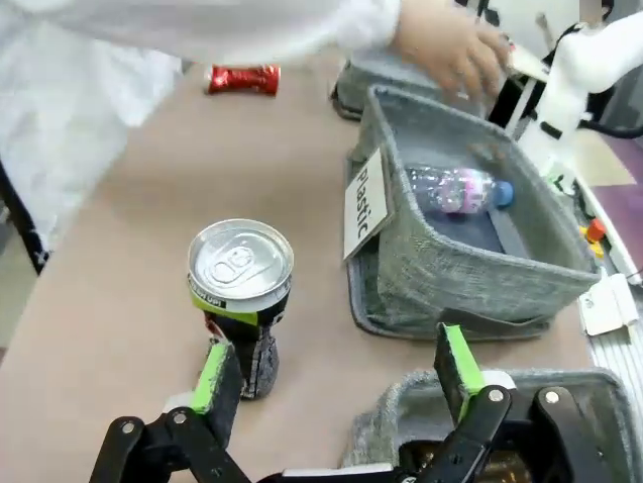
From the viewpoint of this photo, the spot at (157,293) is 299 mm away.
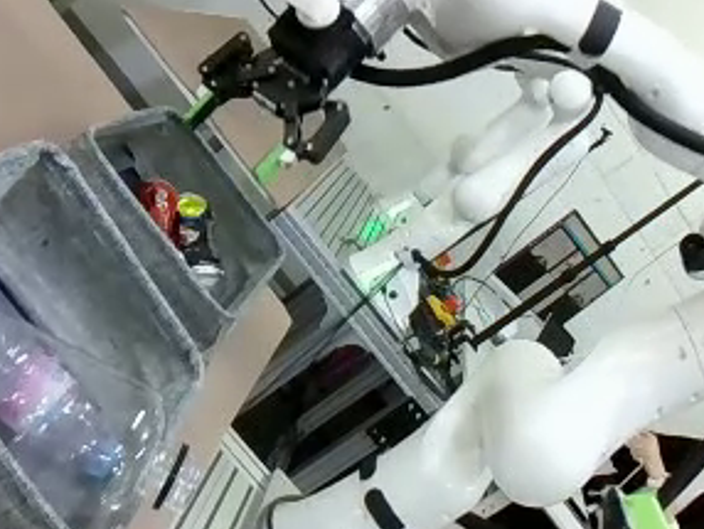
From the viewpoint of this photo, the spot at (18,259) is 663 mm away.
